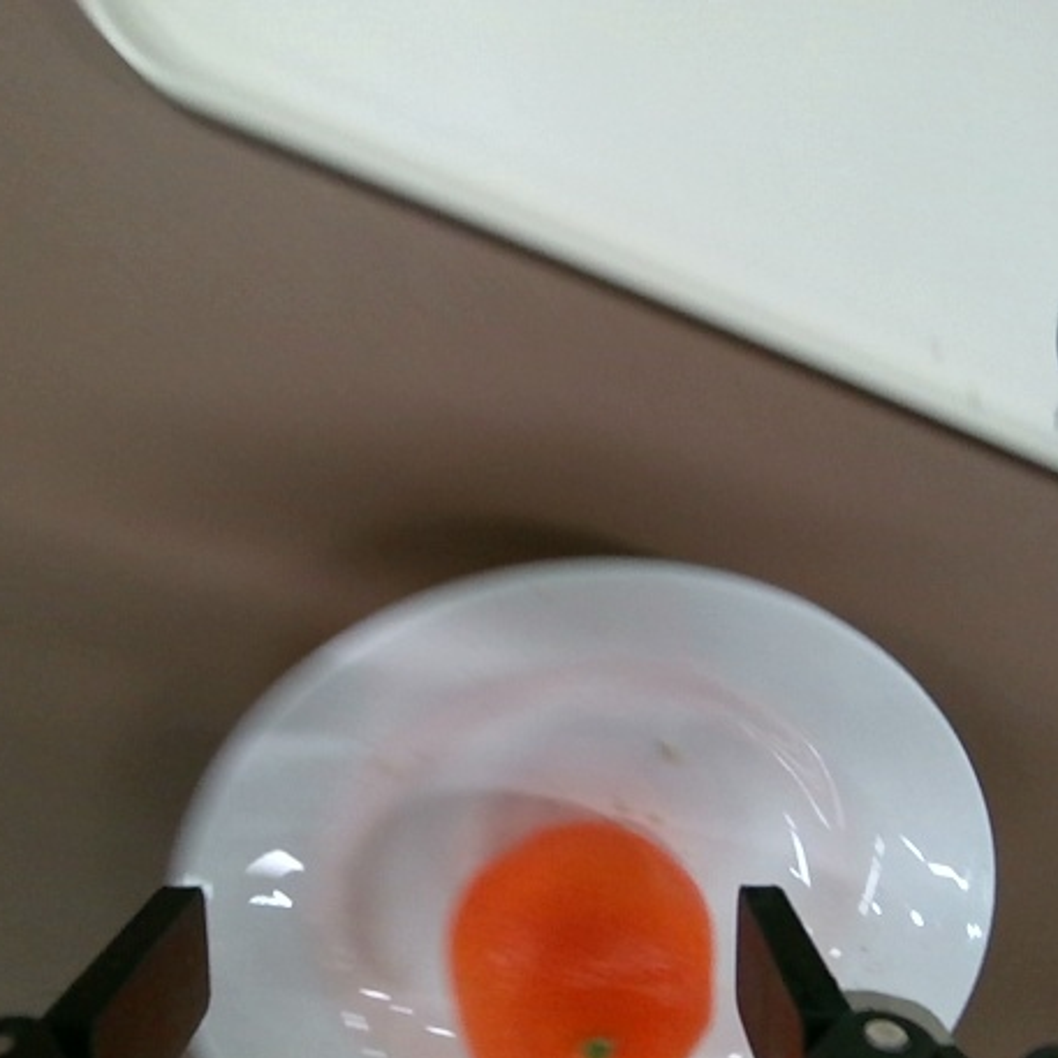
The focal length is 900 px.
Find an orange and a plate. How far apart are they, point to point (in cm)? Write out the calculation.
Orange: at (582, 936), depth ≈ 23.1 cm
Plate: at (686, 704), depth ≈ 24.5 cm
Offset across the image ≈ 6.5 cm
Depth offset = 24.5 − 23.1 = 1.4 cm
Total distance = √(offset across the image² + depth offset²) = √(6.5² + 1.4²) = 6.6 cm
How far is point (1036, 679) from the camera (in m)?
0.272
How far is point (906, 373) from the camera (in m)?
0.234
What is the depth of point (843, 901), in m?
0.264
